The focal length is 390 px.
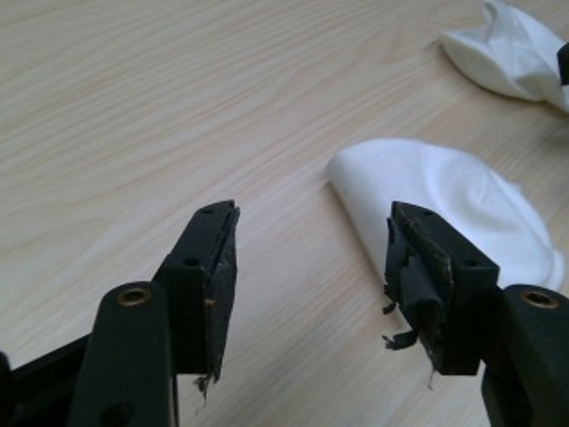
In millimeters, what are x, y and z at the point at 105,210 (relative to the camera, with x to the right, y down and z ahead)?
(-79, -1, 169)

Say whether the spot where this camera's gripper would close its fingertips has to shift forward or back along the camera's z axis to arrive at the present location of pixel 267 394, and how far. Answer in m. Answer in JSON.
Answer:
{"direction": "forward", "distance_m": 0.020}

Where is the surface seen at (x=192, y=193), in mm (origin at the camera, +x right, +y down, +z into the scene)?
(-43, -10, 180)

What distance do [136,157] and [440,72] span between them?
0.689 ft

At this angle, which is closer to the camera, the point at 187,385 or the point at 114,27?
the point at 187,385

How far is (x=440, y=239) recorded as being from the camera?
0.254ft

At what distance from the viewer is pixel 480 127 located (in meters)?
0.235

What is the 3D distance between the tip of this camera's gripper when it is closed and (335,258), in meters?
0.058

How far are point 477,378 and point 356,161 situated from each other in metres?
0.098

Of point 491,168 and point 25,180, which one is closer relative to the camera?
point 25,180

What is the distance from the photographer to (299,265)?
0.537 ft

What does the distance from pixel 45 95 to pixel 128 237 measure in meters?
0.110

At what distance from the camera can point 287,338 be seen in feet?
0.475

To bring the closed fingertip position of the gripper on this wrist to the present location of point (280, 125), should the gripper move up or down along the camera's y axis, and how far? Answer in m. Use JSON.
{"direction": "up", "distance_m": 0.056}

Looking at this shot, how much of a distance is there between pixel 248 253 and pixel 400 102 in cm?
14.5

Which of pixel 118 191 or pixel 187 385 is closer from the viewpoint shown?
pixel 187 385

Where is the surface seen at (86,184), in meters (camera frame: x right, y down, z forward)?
(-0.092, -0.014, 0.176)

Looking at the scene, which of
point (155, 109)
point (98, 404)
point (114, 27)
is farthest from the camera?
point (114, 27)

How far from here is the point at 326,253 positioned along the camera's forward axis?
0.169 metres

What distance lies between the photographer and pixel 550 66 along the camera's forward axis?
0.238m

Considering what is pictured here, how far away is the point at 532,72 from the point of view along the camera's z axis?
0.777 feet

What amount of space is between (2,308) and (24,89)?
13.2cm

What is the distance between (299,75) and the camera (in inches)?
9.71

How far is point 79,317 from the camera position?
0.140 m

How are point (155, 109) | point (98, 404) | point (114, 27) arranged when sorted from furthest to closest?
point (114, 27) → point (155, 109) → point (98, 404)

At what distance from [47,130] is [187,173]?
0.254ft

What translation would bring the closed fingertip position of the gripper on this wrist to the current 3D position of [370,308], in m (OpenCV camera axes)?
(0.026, 0.032, 0.043)
